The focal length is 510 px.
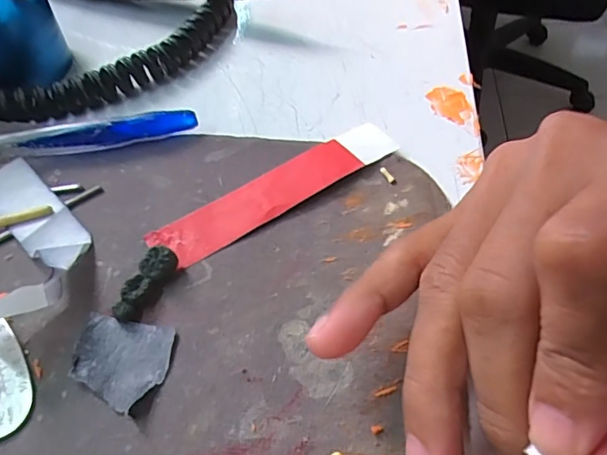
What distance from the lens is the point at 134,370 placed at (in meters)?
0.15

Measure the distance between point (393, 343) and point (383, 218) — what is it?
50 millimetres

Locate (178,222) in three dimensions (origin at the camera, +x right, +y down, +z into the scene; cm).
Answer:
(-4.5, -0.2, 18.6)

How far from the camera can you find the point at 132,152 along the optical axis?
211 millimetres

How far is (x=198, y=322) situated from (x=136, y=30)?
20.3 cm

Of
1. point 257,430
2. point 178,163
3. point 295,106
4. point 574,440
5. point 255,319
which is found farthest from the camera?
point 295,106

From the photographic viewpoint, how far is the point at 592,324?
93mm

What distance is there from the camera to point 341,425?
140mm

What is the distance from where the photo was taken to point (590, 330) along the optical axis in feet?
0.31

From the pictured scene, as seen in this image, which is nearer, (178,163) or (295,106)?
(178,163)

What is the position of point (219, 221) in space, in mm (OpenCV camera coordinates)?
(-30, -2, 185)

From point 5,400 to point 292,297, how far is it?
0.09 metres

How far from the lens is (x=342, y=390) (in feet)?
0.48

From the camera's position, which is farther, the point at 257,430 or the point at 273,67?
the point at 273,67

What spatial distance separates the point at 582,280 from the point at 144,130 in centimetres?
17.3

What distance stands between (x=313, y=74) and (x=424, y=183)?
3.36 inches

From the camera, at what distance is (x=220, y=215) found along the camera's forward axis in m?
0.19

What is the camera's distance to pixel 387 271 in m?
0.14

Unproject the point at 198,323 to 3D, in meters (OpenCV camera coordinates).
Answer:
(-0.033, 0.030, 0.161)

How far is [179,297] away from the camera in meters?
0.17

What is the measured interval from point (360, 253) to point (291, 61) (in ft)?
0.40

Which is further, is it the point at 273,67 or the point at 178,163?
the point at 273,67

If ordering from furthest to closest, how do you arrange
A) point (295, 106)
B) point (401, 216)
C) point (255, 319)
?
point (295, 106) → point (401, 216) → point (255, 319)
